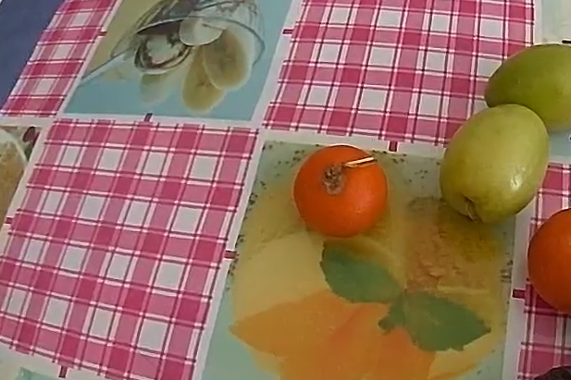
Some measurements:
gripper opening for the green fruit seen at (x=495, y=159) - 4 centimetres
